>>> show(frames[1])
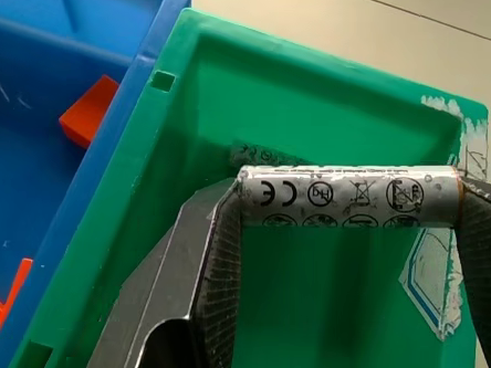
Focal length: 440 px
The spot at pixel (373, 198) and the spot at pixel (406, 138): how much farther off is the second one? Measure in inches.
2.7 inches
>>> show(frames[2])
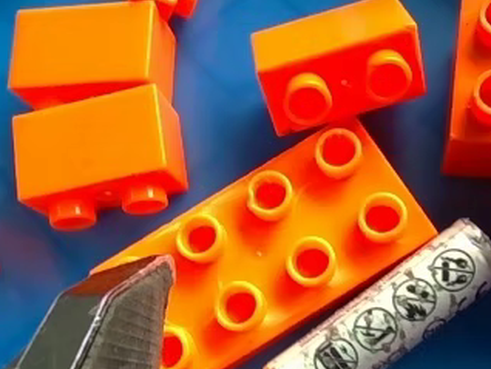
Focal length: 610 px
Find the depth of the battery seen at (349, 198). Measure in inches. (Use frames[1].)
3.6 inches
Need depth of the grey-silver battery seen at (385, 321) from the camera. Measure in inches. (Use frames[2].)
4.1 inches
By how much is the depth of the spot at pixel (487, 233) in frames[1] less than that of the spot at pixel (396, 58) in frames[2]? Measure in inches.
1.5 inches
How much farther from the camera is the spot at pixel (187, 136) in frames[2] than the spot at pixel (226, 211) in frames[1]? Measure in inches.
2.2 inches
